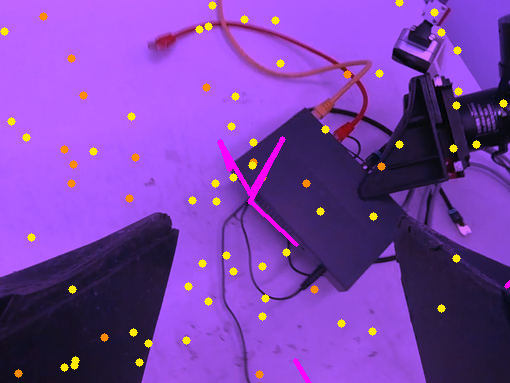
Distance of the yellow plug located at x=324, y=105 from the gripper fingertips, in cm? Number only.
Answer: 30.5
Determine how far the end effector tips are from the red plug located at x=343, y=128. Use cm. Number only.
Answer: 31.6
